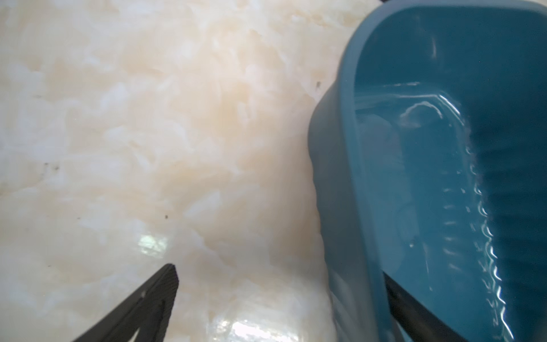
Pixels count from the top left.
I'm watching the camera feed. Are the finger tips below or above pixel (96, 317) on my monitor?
above
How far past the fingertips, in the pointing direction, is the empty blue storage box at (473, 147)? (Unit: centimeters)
7.9
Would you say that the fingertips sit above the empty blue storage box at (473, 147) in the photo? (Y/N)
N
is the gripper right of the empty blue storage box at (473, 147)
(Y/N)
N
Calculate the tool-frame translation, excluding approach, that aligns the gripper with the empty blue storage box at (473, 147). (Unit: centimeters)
right 16.0, up 3.3
